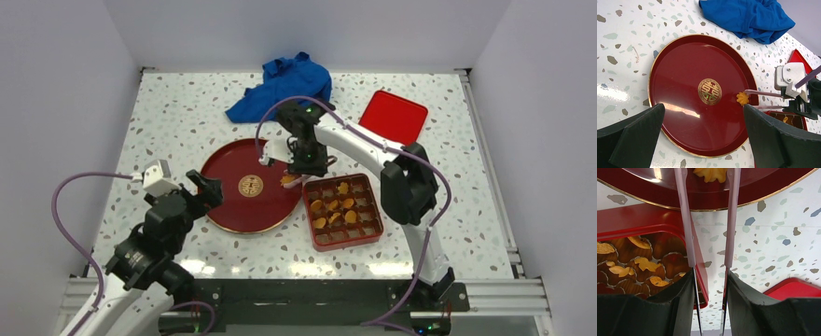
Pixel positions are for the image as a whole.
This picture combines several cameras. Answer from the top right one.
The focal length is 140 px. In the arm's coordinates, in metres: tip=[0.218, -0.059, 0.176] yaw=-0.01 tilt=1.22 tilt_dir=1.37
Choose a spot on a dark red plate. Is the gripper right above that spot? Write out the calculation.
Dark red plate: at (684, 70)
Where the gripper would land: (669, 119)
Gap right in the picture ≈ 0.024 m
Gap up in the picture ≈ 0.117 m
Picture right, in the arm's axes = (cos(yaw), sin(yaw)) = (cos(-0.01), sin(-0.01)) = (1.000, -0.010)
Picture up, in the arm's axes = (-sin(yaw), cos(yaw)) = (0.010, 1.000)
Move = gap right × picture right + gap up × picture up = 0.024 × (1.000, -0.010) + 0.117 × (0.010, 1.000) = (0.025, 0.117) m
New position = tip + move = (0.218, -0.059) + (0.025, 0.117) = (0.243, 0.058) m
Distance to move = √(0.025² + 0.117²) = 0.120 m
Lined up (within 0.02 m)? 0.120 ≥ 0.02, so no
